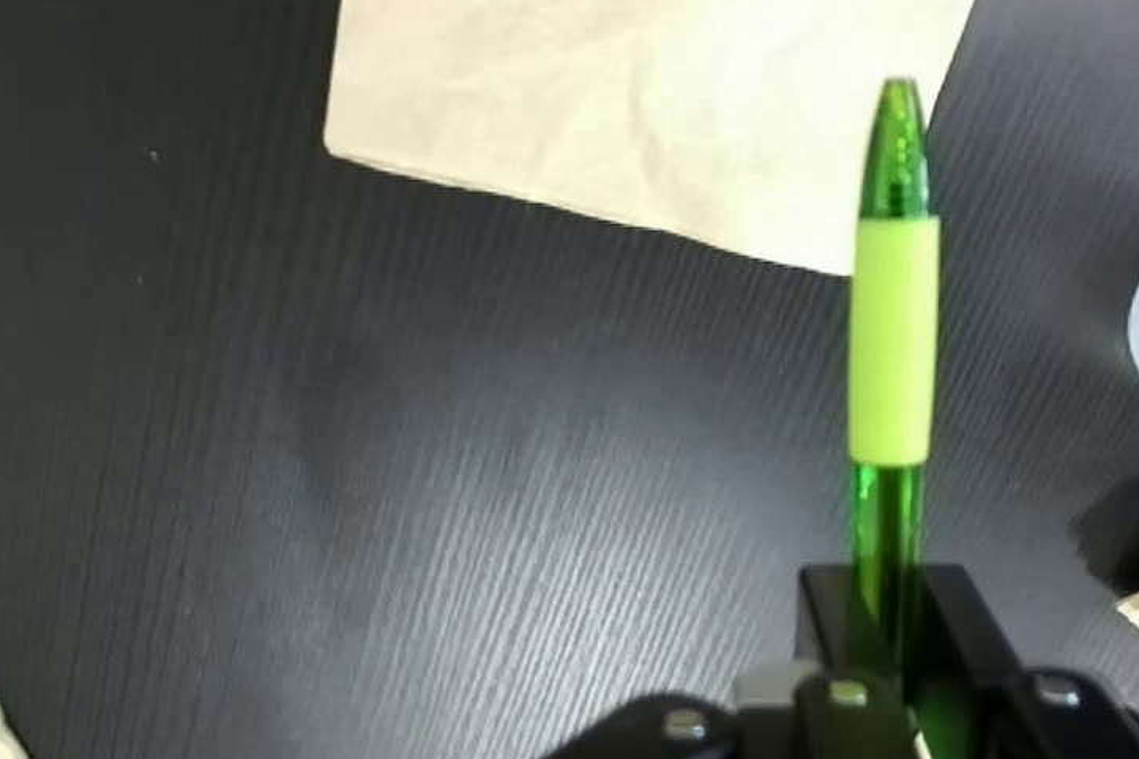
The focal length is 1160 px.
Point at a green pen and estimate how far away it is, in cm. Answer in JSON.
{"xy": [895, 270], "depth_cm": 15.5}
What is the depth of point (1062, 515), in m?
0.413
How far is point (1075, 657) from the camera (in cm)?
44.5
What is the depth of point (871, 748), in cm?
11.5
